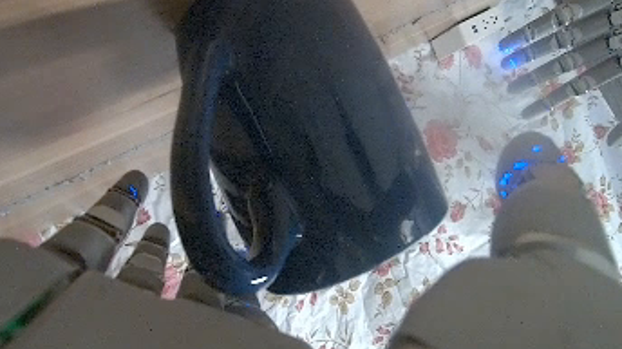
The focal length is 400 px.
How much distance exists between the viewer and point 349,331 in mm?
672

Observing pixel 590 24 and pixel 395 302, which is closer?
pixel 590 24

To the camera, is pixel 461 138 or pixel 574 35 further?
pixel 461 138

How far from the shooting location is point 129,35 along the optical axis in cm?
14.1

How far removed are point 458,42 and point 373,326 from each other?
0.53 m

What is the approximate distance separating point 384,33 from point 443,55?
0.46 meters

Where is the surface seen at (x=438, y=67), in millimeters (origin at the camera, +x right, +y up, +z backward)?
(245, 192, -870)

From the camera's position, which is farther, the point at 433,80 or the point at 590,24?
the point at 433,80

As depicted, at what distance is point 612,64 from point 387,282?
16.09 inches

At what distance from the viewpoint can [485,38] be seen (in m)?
0.94

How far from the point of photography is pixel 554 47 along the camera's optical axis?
44.5 cm

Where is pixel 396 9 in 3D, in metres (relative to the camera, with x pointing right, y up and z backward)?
(0.071, 0.131, -0.378)

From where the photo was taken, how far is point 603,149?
3.142 feet

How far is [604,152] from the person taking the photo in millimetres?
958

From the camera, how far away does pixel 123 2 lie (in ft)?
0.40

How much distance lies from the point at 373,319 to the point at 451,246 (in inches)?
7.49

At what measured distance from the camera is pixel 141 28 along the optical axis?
141 millimetres

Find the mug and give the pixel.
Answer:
(301,122)
